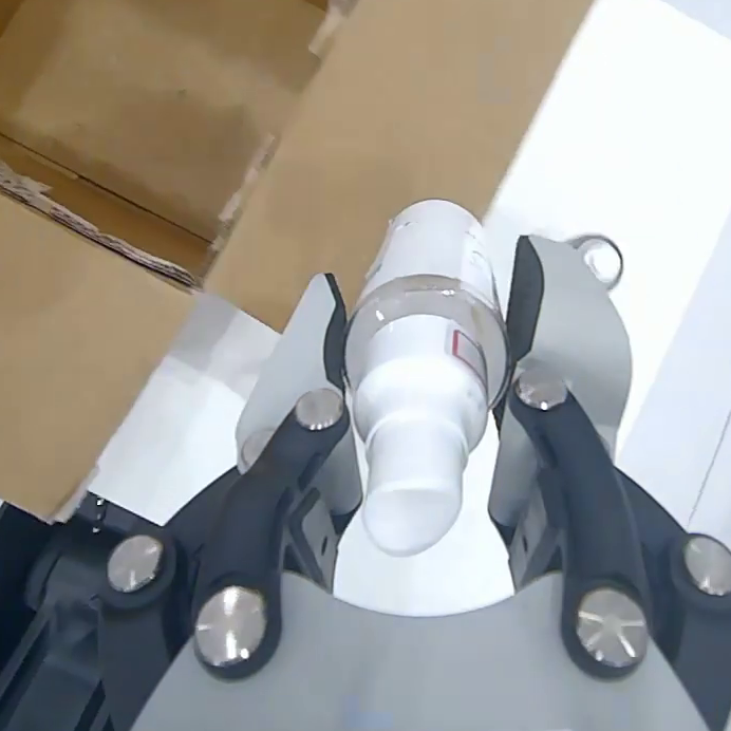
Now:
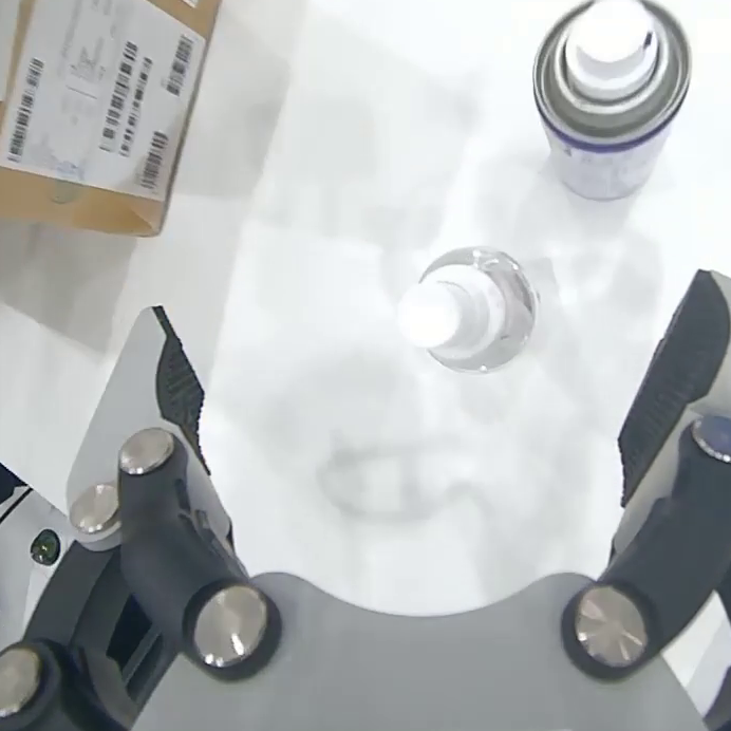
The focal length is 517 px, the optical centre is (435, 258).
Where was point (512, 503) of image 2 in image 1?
[486, 461]
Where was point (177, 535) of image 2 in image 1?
on the gripper
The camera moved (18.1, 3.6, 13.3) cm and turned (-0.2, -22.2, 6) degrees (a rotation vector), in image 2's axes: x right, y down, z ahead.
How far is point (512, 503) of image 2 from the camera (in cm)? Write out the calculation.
In image 1: (486, 461)
Lens distortion: small
With the camera's turn undone = (486, 461) rotated by (0.2, 22.2, -6) degrees = (733, 467)
Parallax in x = 733 - 512 = 221 px
Pixels from centre = 733 - 435 = 298 px
Depth = (focal length · move right - pixels from centre · move ahead) / parallax = (517 · 18.1 - 298 · 13.3) / 221 = (9357.7 - 3963.4) / 221 = 5394.3 / 221 = 24.4 cm
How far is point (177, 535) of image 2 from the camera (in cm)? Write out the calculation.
In image 1: it moves with the camera, so can't triangulate
Depth by eye ≈ 7.0 cm
